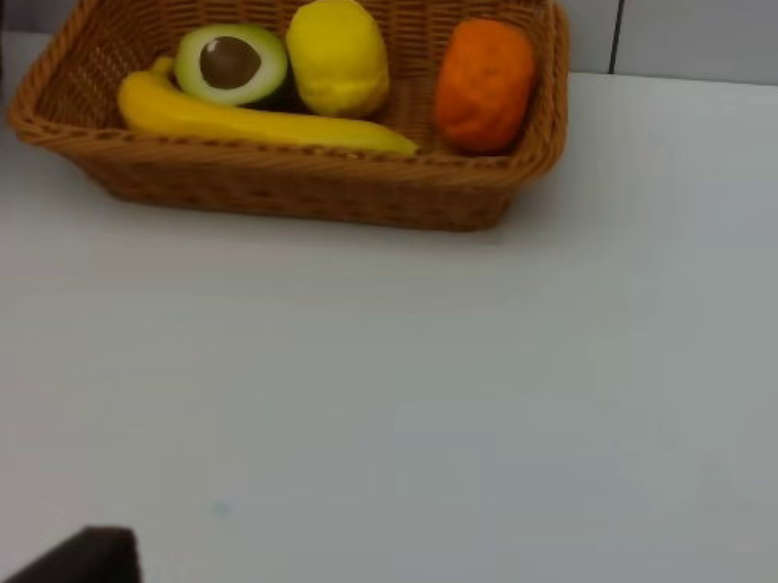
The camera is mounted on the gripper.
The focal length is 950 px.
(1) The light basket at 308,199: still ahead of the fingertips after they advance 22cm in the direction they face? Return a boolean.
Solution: true
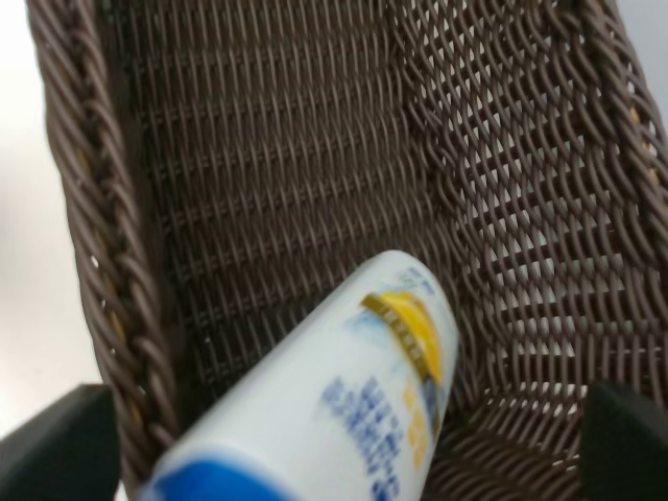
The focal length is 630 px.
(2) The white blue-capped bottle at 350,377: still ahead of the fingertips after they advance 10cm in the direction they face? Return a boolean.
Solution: false
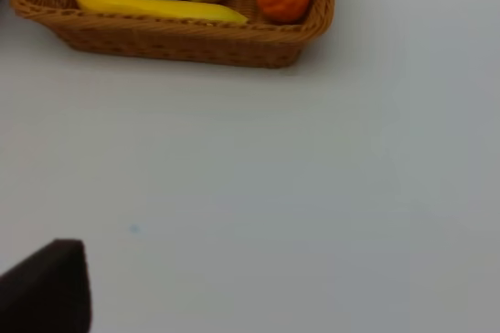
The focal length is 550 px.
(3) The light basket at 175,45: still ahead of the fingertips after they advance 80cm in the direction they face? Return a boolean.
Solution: false
